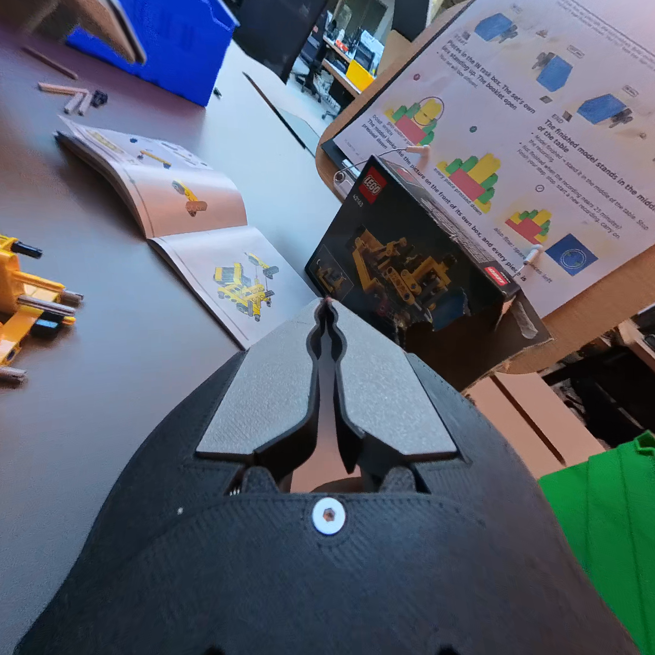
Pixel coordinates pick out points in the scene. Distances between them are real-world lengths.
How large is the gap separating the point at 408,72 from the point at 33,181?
348 millimetres

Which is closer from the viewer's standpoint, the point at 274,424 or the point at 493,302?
the point at 274,424

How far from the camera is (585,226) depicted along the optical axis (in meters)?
0.236

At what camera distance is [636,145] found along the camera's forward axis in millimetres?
228

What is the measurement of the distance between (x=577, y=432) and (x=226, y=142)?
2.145ft

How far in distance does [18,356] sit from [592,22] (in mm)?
492

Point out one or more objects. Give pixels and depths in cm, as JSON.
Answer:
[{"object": "worktop", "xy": [117, 354], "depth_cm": 14.7}, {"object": "half-built yellow model", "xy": [25, 294], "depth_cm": 12.9}]

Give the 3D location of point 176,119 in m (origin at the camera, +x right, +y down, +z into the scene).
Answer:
(-0.179, -0.247, 0.326)

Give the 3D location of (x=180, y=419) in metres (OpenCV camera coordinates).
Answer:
(-0.038, 0.024, 0.072)

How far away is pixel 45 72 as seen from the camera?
0.818 feet

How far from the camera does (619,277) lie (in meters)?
0.227

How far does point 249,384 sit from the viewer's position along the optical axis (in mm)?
83

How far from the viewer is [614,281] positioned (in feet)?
0.747

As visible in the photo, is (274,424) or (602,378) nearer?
(274,424)

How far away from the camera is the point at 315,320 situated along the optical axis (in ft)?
0.375

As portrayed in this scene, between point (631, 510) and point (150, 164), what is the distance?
42.1 cm

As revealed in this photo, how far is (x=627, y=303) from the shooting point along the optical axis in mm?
225

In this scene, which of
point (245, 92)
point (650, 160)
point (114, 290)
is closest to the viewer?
point (114, 290)
